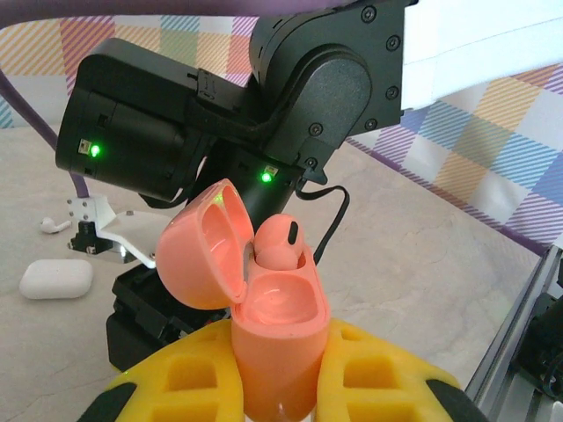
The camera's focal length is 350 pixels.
Input: what depth is the spot at (341,367) at
Answer in a sentence.
Output: The depth is 0.064 m.
Input: How far is the white case at (56,279) from the spot at (368,138)? Tell me briefly.
Output: About 0.786 m apart.
Input: Which is farther out, the spot at (76,386) or the white case at (56,279)? Answer in a sentence.
Output: The white case at (56,279) is further away.
